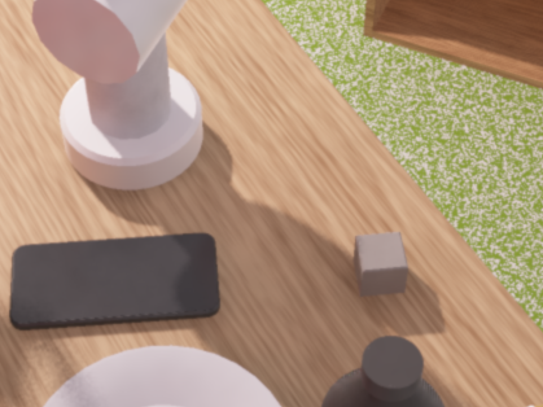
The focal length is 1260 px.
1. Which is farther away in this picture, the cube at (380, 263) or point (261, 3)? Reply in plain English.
It would be point (261, 3).
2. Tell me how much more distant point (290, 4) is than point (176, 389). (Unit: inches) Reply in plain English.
Just about 55.8 inches.
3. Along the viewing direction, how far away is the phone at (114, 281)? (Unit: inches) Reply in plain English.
The depth is 34.1 inches.
